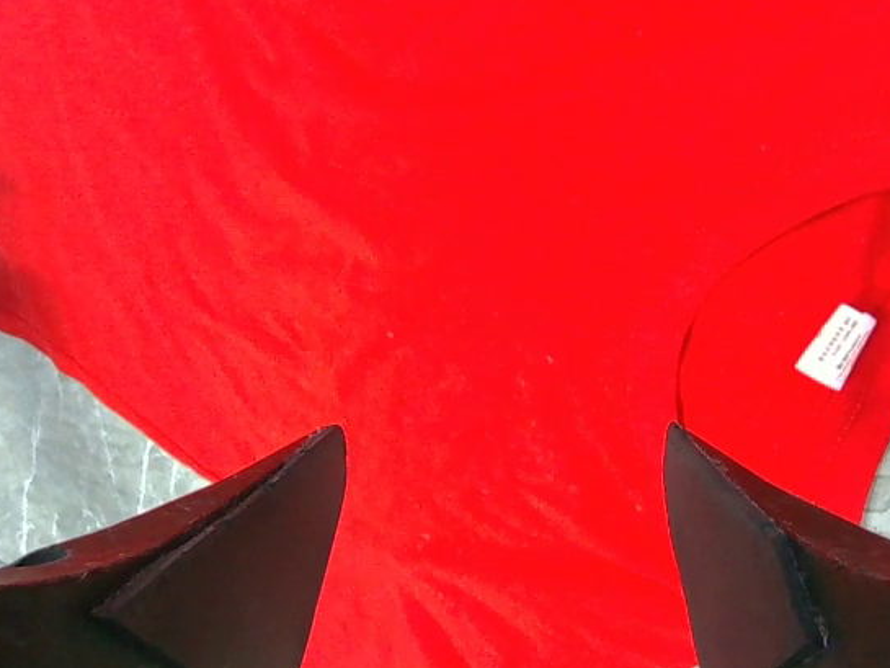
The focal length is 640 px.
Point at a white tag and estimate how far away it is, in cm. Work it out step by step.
Pixel: (828, 360)
Edge pixels: (816, 381), (854, 308)
Size in pixels = √((854 - 816)² + (381 - 308)²) = 82 px
Real size ≈ 2.6 cm
Depth = focal length · real size / size in pixels = 640 · 2.6 / 82 = 20.3 cm
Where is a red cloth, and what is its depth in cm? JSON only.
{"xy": [430, 213], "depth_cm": 29.1}
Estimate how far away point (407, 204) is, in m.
0.296
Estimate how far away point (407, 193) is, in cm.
29.4
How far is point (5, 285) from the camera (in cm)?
48.8
